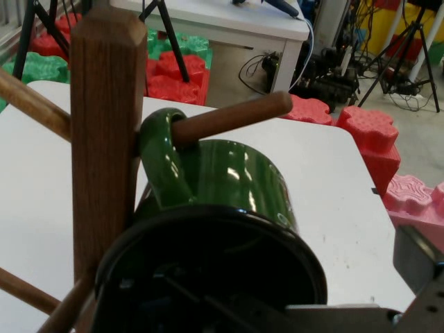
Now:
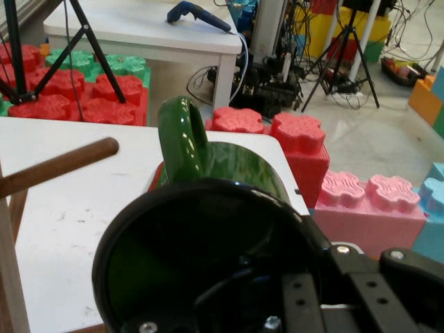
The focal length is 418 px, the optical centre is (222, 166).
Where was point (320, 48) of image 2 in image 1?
[379, 44]
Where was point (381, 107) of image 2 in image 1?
[441, 112]
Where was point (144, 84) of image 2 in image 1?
[206, 66]
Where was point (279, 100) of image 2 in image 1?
[335, 95]
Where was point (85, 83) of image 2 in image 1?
[148, 60]
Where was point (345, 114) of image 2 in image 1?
[402, 116]
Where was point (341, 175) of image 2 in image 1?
[407, 179]
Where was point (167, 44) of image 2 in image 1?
[232, 25]
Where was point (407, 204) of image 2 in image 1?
out of view
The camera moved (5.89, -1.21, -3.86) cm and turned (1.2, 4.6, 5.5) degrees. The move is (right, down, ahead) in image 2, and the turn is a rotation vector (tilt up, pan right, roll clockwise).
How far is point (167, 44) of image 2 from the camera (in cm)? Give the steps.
In image 1: (232, 25)
Lens distortion: small
With the camera's turn undone = (232, 25) rotated by (-1.2, -4.6, -5.5) degrees = (185, 36)
Shift in x = 185 − 167 = 18 px
Pixels from centre = 185 − 222 = -37 px
Depth = (focal length × move right − pixels from centre × move ahead) ÷ shift = (418 × 5.89 − (-37) × (-3.86)) ÷ 18 = (2462.02 − 142.82) ÷ 18 = 2319.2 ÷ 18 = 128.8 cm
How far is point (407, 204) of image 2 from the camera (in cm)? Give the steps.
In image 1: out of view, so can't triangulate
Depth ≈ 111.2 cm
